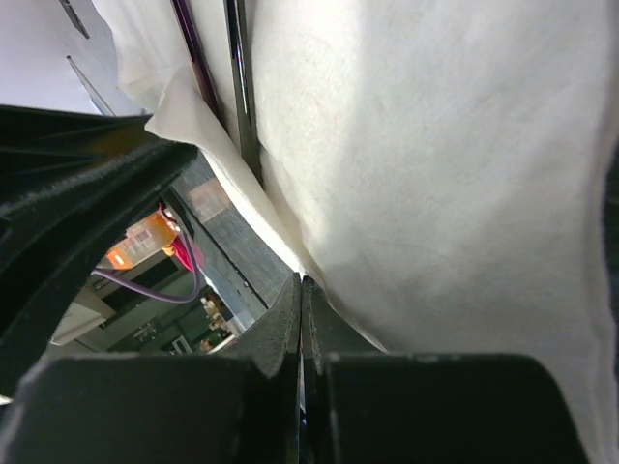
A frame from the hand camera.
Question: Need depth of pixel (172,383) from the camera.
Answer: Approx. 3 cm.

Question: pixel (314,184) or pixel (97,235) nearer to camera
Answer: Pixel (314,184).

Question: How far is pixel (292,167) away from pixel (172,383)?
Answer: Approx. 7 cm.

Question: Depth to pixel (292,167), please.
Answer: Approx. 10 cm.

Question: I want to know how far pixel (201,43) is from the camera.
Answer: Approx. 10 cm.

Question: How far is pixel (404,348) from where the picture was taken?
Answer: Approx. 11 cm.

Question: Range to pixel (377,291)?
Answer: Approx. 10 cm.

